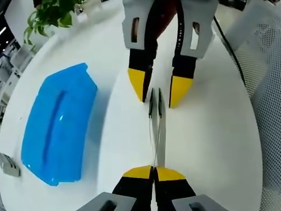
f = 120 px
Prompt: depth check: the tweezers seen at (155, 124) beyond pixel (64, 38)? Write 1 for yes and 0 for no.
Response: 0

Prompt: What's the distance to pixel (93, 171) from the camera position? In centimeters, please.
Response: Approx. 13.0 centimeters

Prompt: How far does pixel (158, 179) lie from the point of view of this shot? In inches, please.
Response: Approx. 3.1 inches

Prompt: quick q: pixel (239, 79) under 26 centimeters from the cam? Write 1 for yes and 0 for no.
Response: 1

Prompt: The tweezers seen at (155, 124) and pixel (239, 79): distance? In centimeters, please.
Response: Approx. 15.8 centimeters

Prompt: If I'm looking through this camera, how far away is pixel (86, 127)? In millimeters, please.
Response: Approx. 161 millimeters

